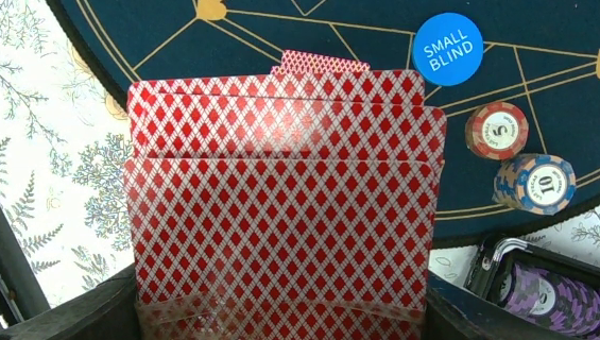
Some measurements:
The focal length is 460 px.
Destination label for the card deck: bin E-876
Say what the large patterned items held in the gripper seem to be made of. Plastic-coated card
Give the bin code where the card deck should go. The card deck should go to bin E-876.
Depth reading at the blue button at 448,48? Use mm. Approximately 334mm
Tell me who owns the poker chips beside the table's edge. I can't tell from the photo who owns the poker chips.
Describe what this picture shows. A gripper holds red and white diamond-patterned playing cards over a dark blue poker table, with stacks of chips and a blue small blind marker nearby.
